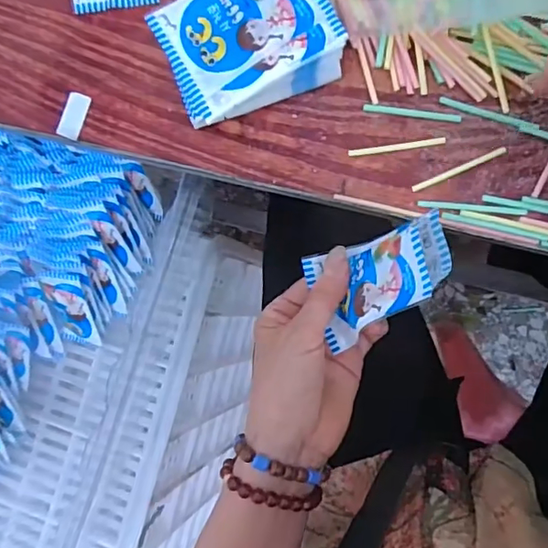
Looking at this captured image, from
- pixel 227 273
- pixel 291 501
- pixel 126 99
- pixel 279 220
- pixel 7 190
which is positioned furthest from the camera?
pixel 227 273

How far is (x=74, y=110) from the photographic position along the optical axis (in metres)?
0.391

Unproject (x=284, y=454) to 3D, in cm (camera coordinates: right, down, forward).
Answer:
(0.7, 10.1, 30.6)

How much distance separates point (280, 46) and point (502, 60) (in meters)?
0.138

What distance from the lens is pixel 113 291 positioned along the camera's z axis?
59.0cm

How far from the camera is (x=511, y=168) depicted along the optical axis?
1.055 ft

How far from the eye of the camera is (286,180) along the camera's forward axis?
35.5cm

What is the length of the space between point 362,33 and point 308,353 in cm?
20.6

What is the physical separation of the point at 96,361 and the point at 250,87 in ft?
1.280

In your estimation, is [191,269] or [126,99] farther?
[191,269]

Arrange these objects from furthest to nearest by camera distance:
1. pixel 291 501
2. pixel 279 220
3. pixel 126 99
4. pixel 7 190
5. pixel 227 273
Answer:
pixel 227 273, pixel 7 190, pixel 279 220, pixel 126 99, pixel 291 501

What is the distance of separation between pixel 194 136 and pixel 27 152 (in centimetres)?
27.4

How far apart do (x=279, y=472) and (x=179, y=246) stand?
329mm

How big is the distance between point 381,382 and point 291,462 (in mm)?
238

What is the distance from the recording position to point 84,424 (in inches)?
24.38

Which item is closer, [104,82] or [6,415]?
[104,82]

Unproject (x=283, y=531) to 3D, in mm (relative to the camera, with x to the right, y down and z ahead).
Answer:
(6, 148, 316)

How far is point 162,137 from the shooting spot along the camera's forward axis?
37.6 centimetres

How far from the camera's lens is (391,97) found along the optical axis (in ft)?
1.116

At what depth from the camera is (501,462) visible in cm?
37.8

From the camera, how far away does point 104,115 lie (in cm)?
38.7

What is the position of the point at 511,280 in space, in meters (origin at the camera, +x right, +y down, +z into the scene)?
(0.314, 0.009, 0.688)

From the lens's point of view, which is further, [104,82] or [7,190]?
[7,190]
